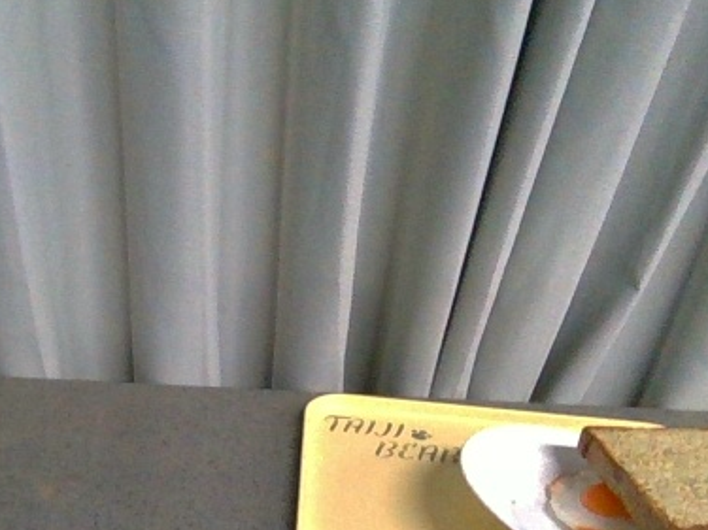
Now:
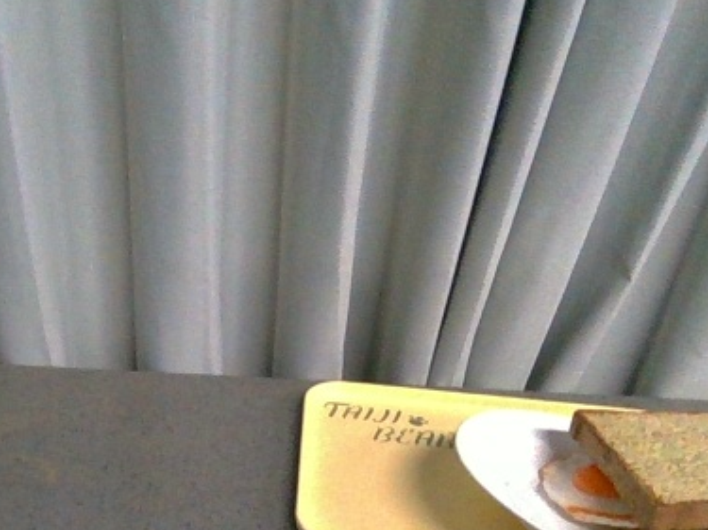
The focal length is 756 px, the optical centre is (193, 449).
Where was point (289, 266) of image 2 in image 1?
[289, 276]
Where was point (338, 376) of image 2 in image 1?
[339, 388]
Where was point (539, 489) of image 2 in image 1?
[546, 508]
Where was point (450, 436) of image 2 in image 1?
[454, 451]
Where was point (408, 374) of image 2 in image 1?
[411, 386]
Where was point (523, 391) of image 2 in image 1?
[529, 403]
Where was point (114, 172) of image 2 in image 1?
[109, 180]
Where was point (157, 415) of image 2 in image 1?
[154, 429]
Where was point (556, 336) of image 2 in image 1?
[561, 347]
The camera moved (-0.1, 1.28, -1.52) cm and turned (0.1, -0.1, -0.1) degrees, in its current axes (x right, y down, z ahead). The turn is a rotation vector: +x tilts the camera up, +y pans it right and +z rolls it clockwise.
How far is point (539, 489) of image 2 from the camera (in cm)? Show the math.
In image 1: (546, 508)
Lens distortion: small
Corrected for the turn = (546, 508) rotated by (-0.1, 0.1, 0.1) degrees = (548, 510)
Parallax in y = 510 - 489 = 21 px
Pixels from centre = 510 - 449 = 61 px
Depth = (focal length * move down - pixels from centre * move ahead) / parallax = (756 * 1.28 - 61 * (-1.52)) / 21 = (967.68 - (-92.72)) / 21 = 1060.4 / 21 = 50.5 cm
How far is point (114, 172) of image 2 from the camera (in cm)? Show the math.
In image 1: (109, 180)
Lens distortion: small
Corrected for the turn = (109, 180) rotated by (-0.1, 0.1, 0.1) degrees = (111, 181)
Parallax in y = 181 - 172 = 9 px, too small to triangulate
Depth by eye ≈ 61.7 cm
